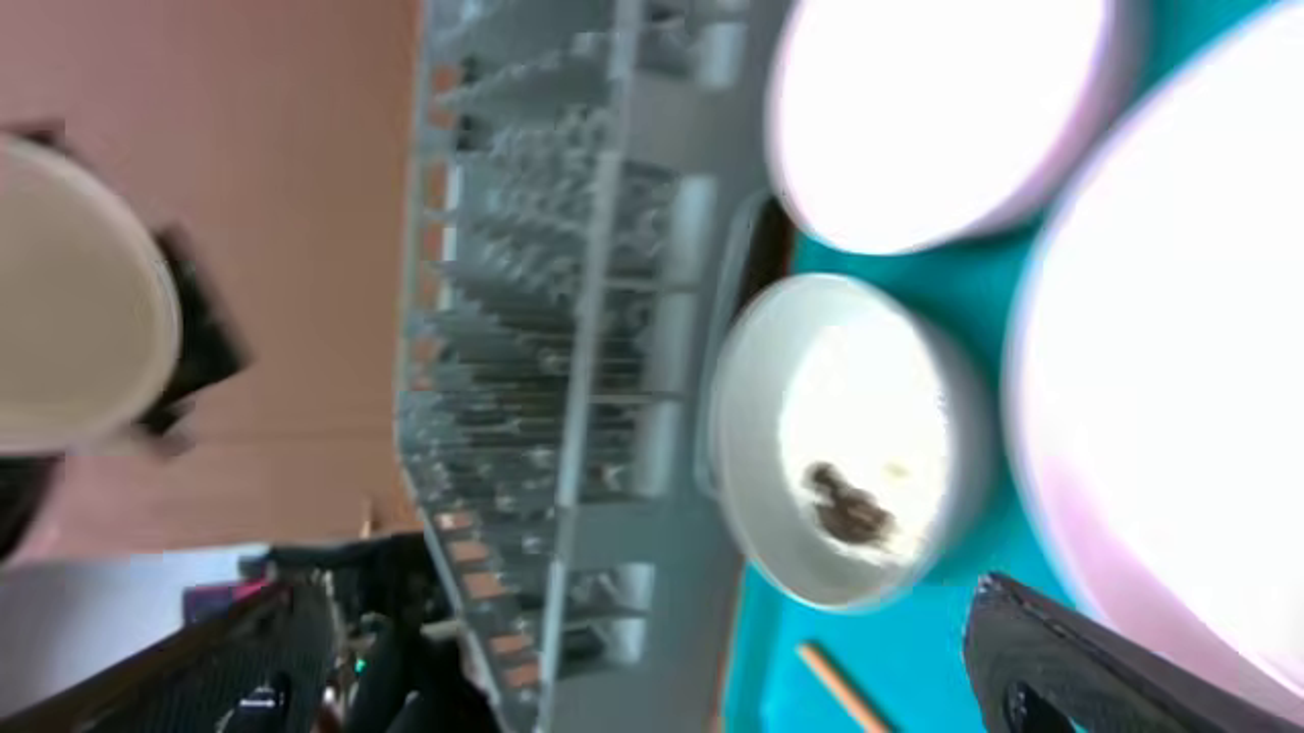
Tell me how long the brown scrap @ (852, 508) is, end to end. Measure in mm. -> roughly 39 mm
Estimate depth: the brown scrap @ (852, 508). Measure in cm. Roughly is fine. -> roughly 26 cm
